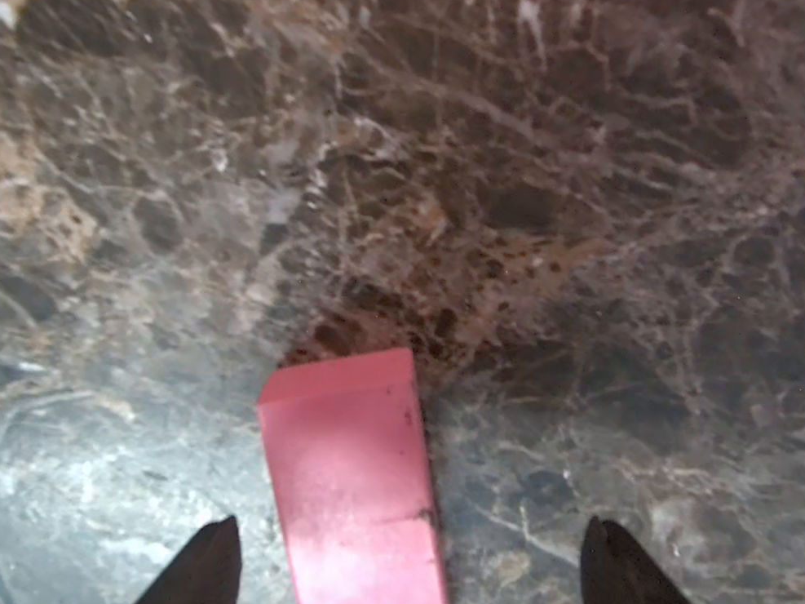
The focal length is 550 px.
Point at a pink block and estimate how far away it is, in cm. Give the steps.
Pixel: (339, 410)
Edge pixels: (283, 536), (433, 514)
Apparent size = √((433 - 283)² + (536 - 514)²) = 152 px
True size ≈ 2.8 cm
Depth = focal length · true size / apparent size = 550 · 2.8 / 152 = 10.1 cm
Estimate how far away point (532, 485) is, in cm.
11.8
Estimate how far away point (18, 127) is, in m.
0.103
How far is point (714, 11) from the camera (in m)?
0.102
